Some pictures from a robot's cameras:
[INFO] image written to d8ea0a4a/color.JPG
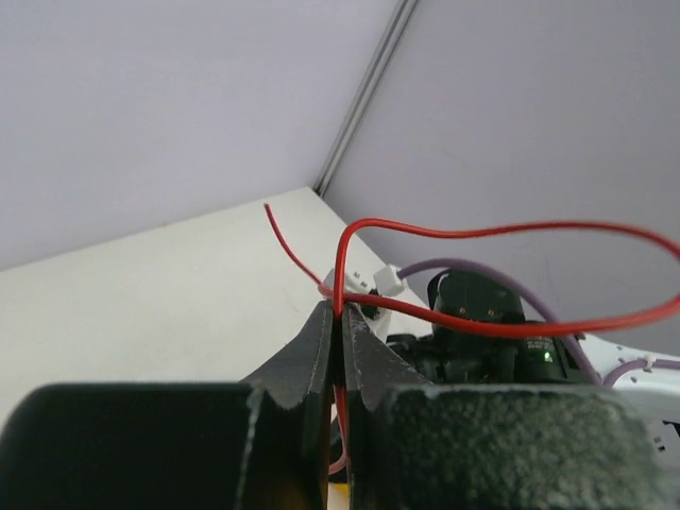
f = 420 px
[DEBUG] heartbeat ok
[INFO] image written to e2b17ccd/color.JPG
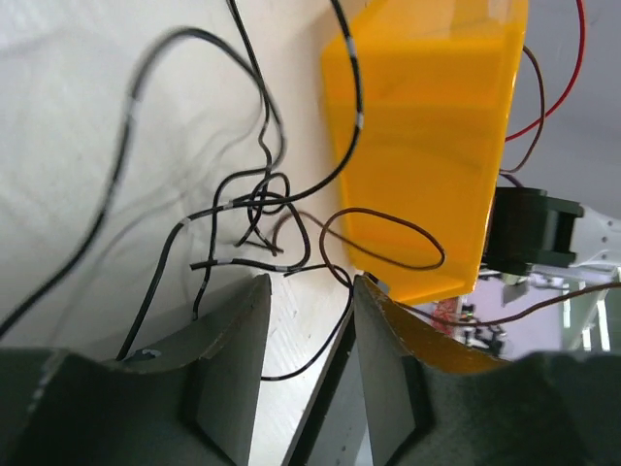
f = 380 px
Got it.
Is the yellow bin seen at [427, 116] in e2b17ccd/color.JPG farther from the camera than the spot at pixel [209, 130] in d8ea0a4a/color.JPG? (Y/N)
N
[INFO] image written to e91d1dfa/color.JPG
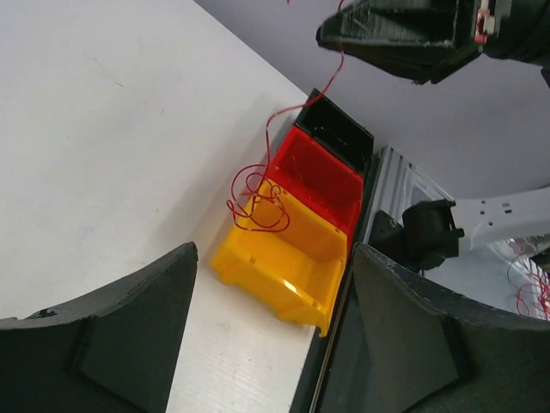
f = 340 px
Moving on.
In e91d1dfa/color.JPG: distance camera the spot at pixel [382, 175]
71.5 cm
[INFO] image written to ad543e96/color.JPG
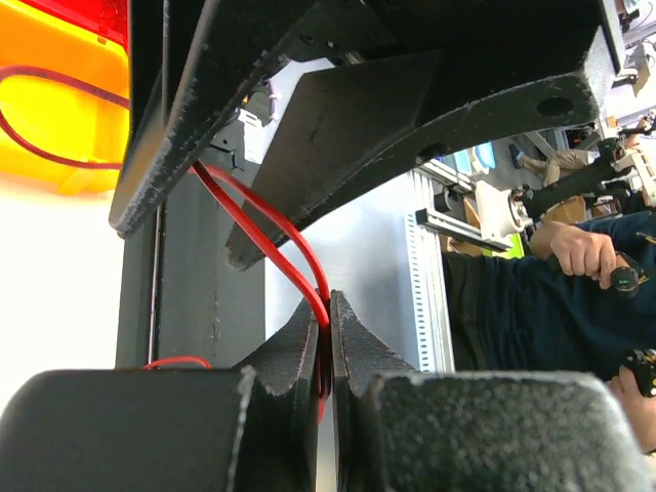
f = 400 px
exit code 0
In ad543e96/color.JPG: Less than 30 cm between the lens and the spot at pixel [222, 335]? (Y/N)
N
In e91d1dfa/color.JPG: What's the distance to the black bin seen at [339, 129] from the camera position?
60.6 cm
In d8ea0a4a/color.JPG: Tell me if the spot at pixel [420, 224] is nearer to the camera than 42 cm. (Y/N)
N
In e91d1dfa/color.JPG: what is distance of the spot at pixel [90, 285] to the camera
34.2 cm
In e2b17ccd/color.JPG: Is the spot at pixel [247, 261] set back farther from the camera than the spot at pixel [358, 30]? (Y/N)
N
